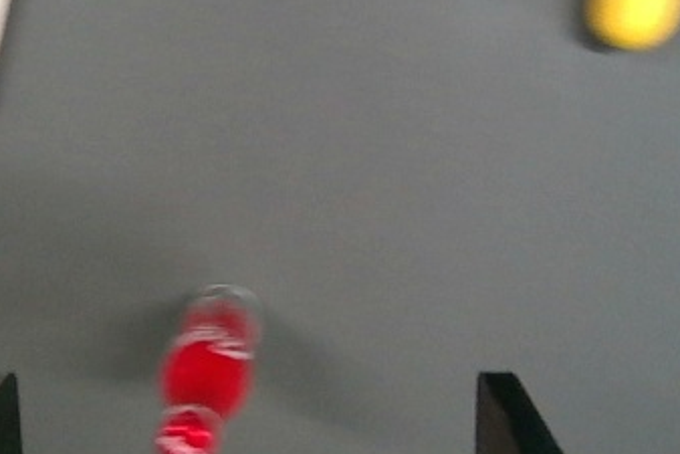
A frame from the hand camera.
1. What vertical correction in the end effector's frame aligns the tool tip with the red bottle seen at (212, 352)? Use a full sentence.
For the arm to point straight at the red bottle seen at (212, 352), its up/down shift in the gripper frame is 12.8 cm down.
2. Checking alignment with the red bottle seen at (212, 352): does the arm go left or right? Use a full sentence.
To bring the tool in line with the red bottle seen at (212, 352), nudge it left.
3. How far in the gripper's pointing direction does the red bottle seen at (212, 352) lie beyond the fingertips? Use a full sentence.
Only counting the approach direction, the red bottle seen at (212, 352) is forward of the fingertip plane by 30.7 cm.
